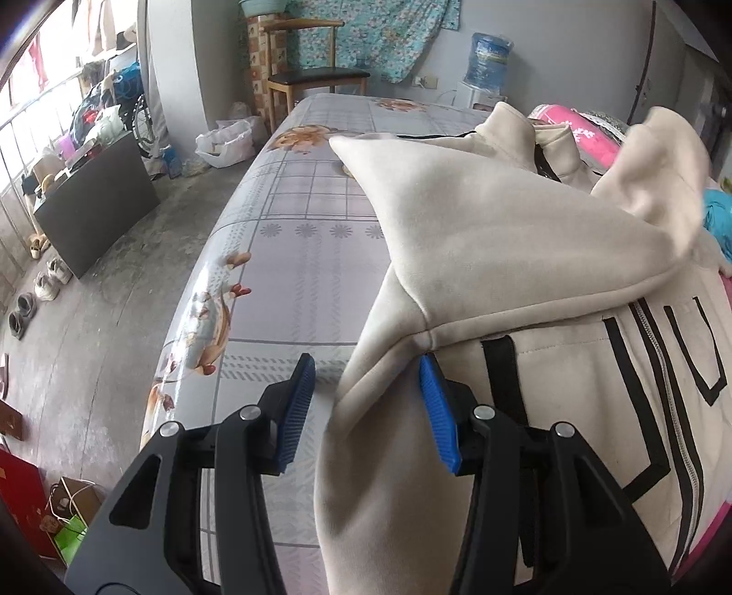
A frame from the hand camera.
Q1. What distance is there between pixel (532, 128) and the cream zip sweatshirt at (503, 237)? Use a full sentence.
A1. Taking depth into account, pixel (532, 128) and the cream zip sweatshirt at (503, 237) are 9.2 inches apart.

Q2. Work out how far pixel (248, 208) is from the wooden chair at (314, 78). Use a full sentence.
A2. The distance of pixel (248, 208) from the wooden chair at (314, 78) is about 44.3 inches.

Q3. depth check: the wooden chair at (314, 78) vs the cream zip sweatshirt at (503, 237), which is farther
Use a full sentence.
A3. Between the wooden chair at (314, 78) and the cream zip sweatshirt at (503, 237), the one lying at greater depth is the wooden chair.

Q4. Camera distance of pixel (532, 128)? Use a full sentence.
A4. In this image, the depth of pixel (532, 128) is roughly 10.3 inches.

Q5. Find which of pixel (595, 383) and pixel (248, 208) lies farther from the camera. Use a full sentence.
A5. In terms of distance to the camera, between pixel (595, 383) and pixel (248, 208) the larger belongs to pixel (248, 208).

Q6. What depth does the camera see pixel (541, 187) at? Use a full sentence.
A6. In this image, the depth of pixel (541, 187) is roughly 6.6 inches.

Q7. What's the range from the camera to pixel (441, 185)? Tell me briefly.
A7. Measured from the camera, pixel (441, 185) is 6.8 inches away.

